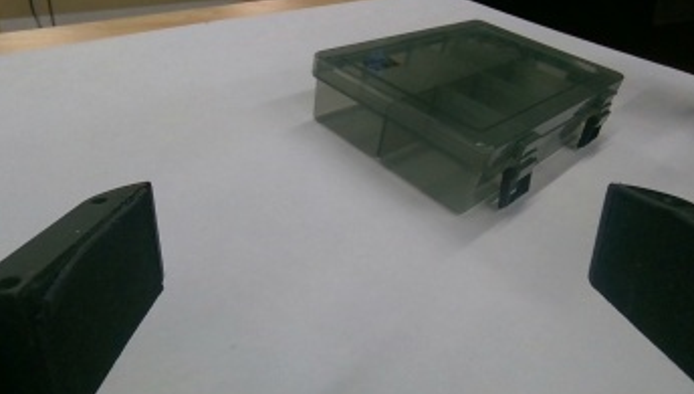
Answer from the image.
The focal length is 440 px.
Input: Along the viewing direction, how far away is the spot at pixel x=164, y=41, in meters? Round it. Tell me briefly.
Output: 0.37 m, roughly.
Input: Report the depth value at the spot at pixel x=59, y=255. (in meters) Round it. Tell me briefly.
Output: Depth: 0.06 m.
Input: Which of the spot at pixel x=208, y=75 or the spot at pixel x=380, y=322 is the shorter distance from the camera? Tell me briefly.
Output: Closer: the spot at pixel x=380, y=322
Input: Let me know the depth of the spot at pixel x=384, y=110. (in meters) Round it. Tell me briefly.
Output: Depth: 0.25 m.
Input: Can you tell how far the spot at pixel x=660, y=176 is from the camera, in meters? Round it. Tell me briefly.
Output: It's 0.31 m away.
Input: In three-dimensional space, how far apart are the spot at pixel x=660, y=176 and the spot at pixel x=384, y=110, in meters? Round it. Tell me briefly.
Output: Best guess: 0.21 m.
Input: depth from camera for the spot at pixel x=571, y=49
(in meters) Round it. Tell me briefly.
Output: Approximately 0.52 m.
